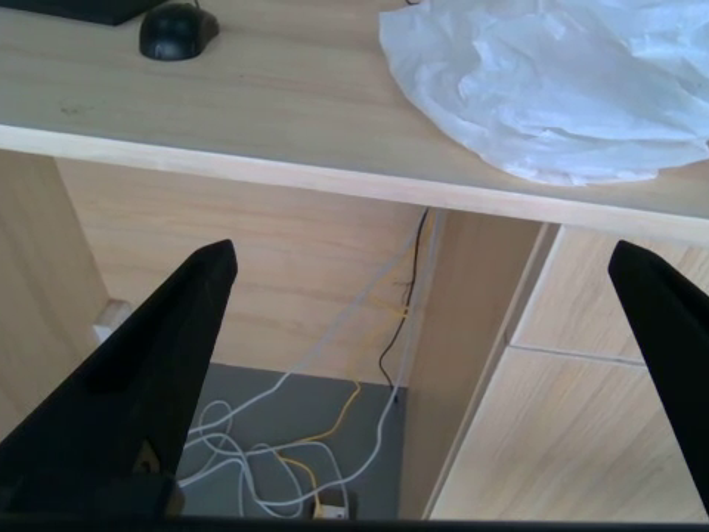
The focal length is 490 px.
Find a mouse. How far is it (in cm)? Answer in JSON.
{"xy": [179, 30], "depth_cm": 37.8}
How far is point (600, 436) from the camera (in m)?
0.475
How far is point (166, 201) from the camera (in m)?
0.903
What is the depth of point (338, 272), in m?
0.990
